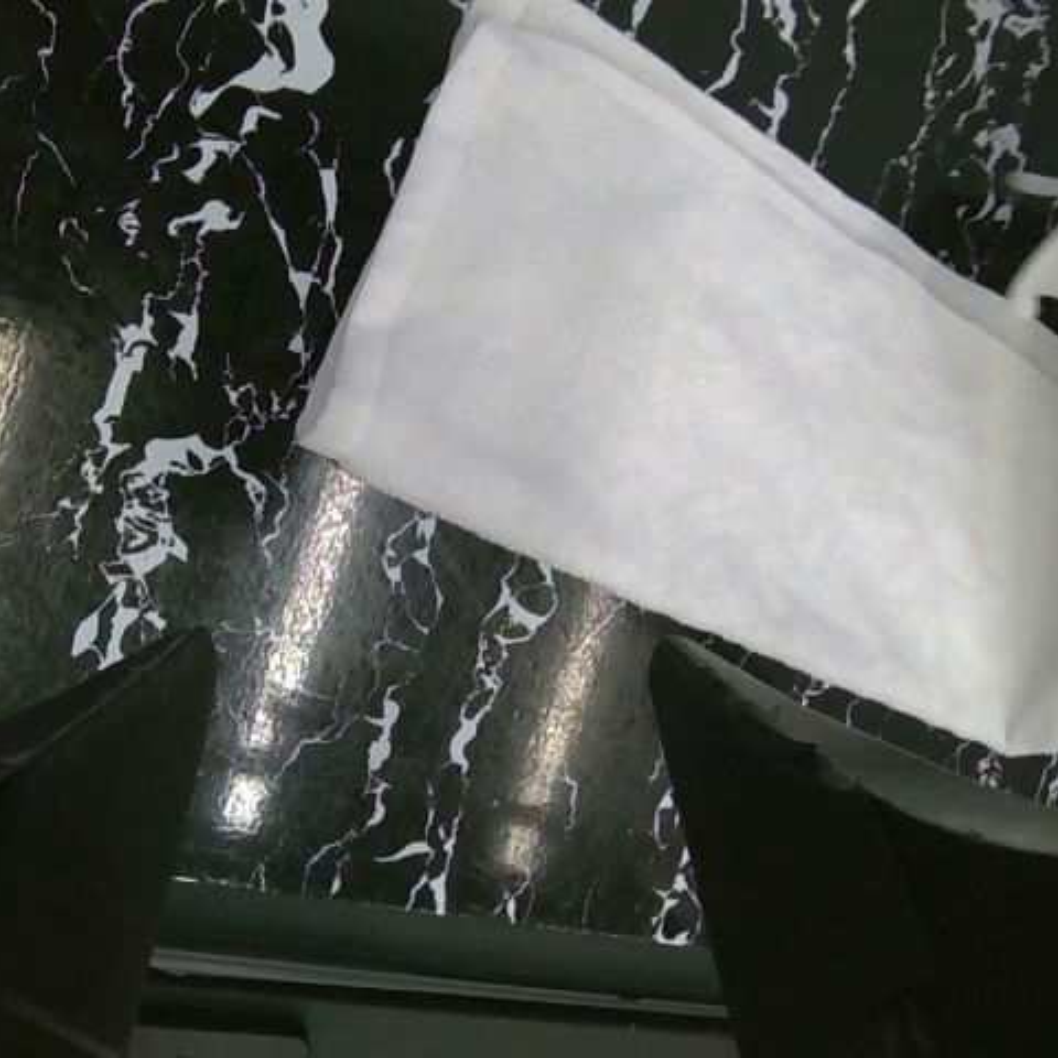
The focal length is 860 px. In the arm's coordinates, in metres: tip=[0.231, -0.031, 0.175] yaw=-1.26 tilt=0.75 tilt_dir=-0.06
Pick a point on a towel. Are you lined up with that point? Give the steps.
Towel: pixel (633, 351)
Going straight down, the gripper lands at: (287, 512)
Gap right in the image ≈ 0.129 m
Gap up in the image ≈ 0.058 m
Image right, in the arm's axes = (cos(yaw), sin(yaw)) = (cos(-1.26), sin(-1.26)) = (0.306, -0.952)
Image up, in the arm's axes = (-sin(yaw), cos(yaw)) = (0.952, 0.306)
Move = gap right × image right + gap up × image up = 0.129 × (0.306, -0.952) + 0.058 × (0.952, 0.306) = (0.095, -0.105) m
New position = tip + move = (0.231, -0.031) + (0.095, -0.105) = (0.326, -0.136) m
Distance to move = √(0.095² + (-0.105)²) = 0.142 m
Lined up (within 0.02 m)? 0.142 ≥ 0.02, so no
